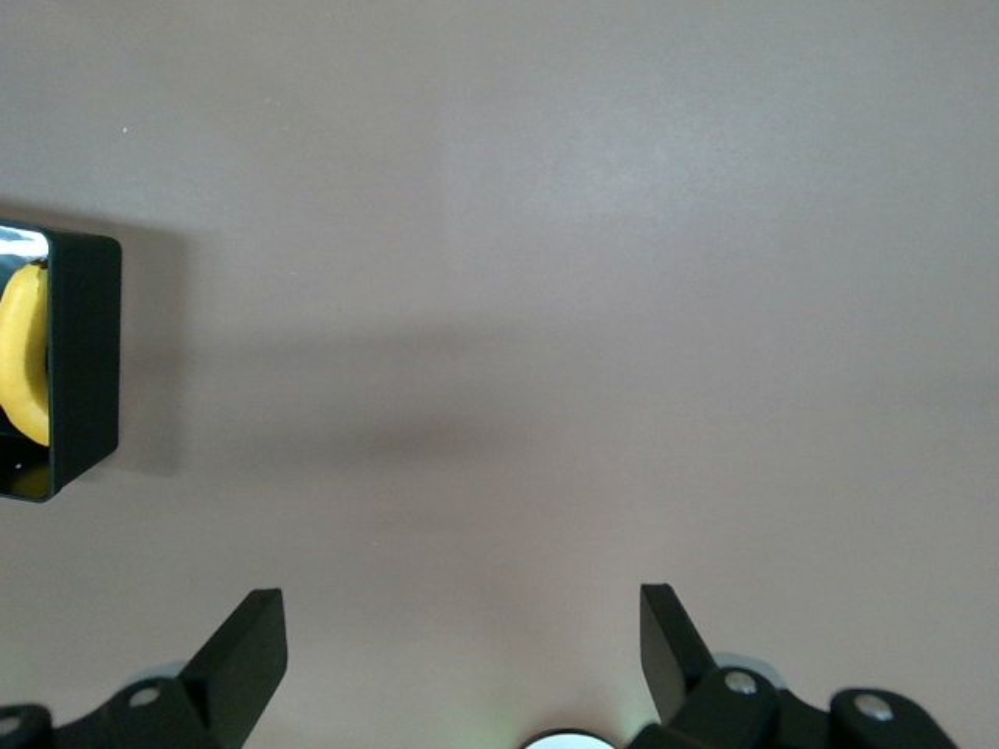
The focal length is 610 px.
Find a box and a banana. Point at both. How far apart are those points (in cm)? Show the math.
Box: at (85, 261), depth ~ 52.1 cm
Banana: at (25, 295), depth ~ 51.4 cm
Offset in the image plane ~ 5.6 cm
Depth offset = 52.1 - 51.4 = 0.7 cm
Distance = sqrt(offset in the image plane**2 + depth offset**2) = sqrt(5.6**2 + 0.7**2) = 5.6 cm
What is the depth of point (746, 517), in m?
0.614
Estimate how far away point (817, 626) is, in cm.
63.9
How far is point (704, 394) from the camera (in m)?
0.587
